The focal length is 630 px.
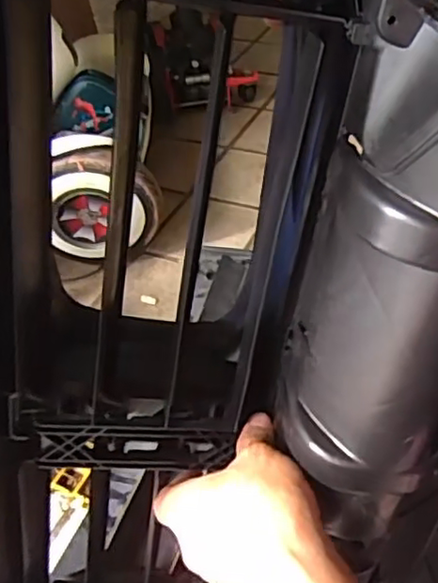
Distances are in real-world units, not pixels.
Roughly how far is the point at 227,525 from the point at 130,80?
10.37 inches

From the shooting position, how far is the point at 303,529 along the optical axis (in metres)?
0.348

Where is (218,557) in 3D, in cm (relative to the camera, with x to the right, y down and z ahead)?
(0.2, 15.4, 39.2)

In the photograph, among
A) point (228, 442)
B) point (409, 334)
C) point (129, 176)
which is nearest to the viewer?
point (409, 334)

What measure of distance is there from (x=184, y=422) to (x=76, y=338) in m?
0.110

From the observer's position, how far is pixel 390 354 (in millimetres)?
334

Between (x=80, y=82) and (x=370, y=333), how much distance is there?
1146 millimetres

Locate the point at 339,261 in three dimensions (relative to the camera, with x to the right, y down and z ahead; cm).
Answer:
(6.8, -1.8, 34.7)

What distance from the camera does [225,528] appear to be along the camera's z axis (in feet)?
1.277

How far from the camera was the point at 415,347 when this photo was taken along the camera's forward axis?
32.5cm

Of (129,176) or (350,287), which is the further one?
(129,176)

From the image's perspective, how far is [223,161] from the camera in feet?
5.198

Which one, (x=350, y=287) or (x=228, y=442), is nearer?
(x=350, y=287)

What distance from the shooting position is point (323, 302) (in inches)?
14.54

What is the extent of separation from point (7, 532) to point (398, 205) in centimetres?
57.6

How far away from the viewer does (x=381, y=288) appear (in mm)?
323

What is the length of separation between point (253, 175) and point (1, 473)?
98.9cm

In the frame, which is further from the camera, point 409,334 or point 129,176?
point 129,176

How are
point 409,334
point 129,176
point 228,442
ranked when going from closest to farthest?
point 409,334, point 129,176, point 228,442

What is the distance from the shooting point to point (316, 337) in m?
0.380

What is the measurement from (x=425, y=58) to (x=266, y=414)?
0.284 m

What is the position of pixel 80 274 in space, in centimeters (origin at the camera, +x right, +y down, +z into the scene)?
(-27.9, -4.1, 132.0)

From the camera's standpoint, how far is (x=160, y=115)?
1.812 meters
